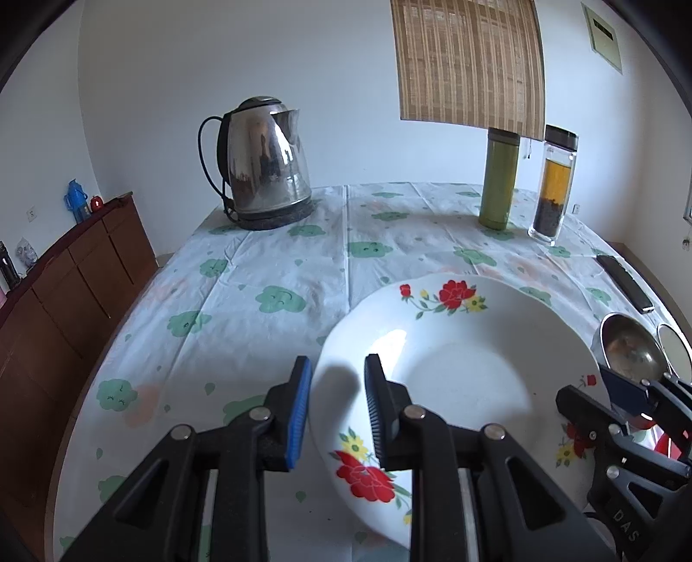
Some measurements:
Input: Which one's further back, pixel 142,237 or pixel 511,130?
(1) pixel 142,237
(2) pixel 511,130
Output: 1
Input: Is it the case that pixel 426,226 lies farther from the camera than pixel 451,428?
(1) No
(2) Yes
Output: 2
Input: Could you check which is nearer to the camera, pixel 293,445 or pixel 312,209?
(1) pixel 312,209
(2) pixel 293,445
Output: 2
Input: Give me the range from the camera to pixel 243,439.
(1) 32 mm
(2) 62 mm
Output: 2
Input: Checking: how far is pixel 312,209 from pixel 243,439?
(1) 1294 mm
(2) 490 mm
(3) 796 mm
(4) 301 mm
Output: 2
